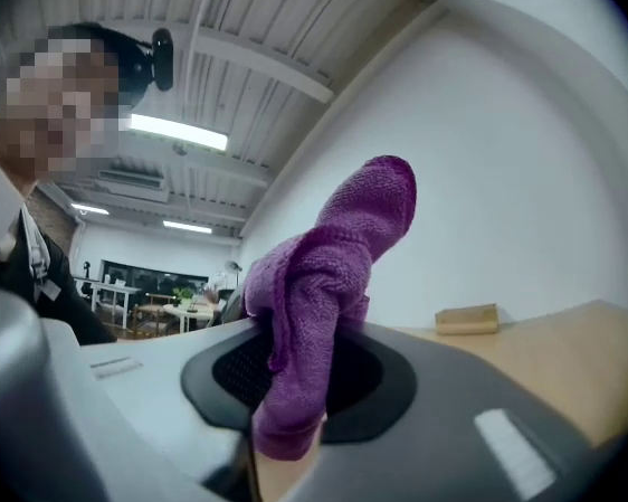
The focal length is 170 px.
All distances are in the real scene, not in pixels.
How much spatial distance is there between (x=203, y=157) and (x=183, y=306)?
203.7 cm

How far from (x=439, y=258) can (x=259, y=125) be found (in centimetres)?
221.0

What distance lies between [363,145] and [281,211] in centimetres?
137.6

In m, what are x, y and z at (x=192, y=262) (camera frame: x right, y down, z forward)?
(-2.924, 0.328, 3.573)

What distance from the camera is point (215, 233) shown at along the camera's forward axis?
385.2cm

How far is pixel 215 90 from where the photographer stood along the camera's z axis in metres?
1.112

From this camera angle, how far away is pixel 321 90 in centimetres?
109.9

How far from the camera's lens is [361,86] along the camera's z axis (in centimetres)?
99.5

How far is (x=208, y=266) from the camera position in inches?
147.89

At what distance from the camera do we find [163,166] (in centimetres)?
201.5

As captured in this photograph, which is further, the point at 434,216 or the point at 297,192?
the point at 297,192

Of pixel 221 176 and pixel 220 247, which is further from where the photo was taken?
pixel 220 247

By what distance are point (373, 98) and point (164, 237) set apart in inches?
187.79

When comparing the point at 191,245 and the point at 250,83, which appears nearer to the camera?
the point at 250,83

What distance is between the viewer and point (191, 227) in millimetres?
3441

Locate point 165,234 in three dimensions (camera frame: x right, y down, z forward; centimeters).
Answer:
(-358.0, -32.7, 327.4)

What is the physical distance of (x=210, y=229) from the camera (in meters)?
3.725

